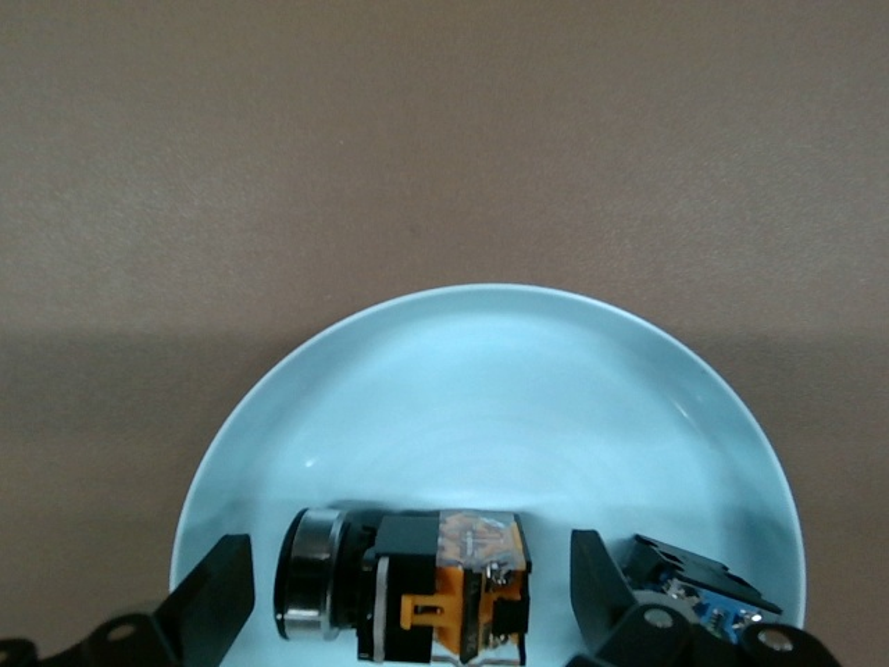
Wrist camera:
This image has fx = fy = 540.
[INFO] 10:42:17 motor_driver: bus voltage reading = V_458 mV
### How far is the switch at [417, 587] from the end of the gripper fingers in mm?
28 mm

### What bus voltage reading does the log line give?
The bus voltage reading is V_458 mV.

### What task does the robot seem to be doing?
Handling electrical parts on a plate

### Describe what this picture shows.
A black two-fingered gripper is over a light blue plate on a brown surface, with a black, silver and orange electrical component on the plate and a small blue circuit board partly hidden at the right.

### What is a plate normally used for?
A plate is normally used for serving or holding food.

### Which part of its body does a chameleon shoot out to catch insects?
A chameleon shoots out its long, sticky tongue to catch insects.

